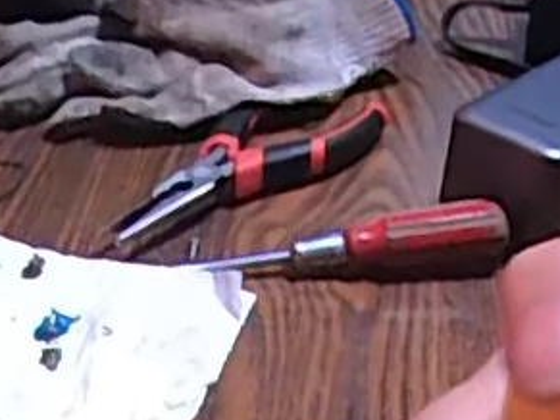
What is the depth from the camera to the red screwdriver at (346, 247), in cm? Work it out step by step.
Edges: (184, 266), (503, 209)
True span across the line of sight ≈ 12.5 cm
Apparent span = √((503 - 184)² + (266 - 209)²) = 324 px
Focal length ≈ 1180 px
Depth = focal length × true span / apparent span = 1180 × 12.5 / 324 = 45.5 cm
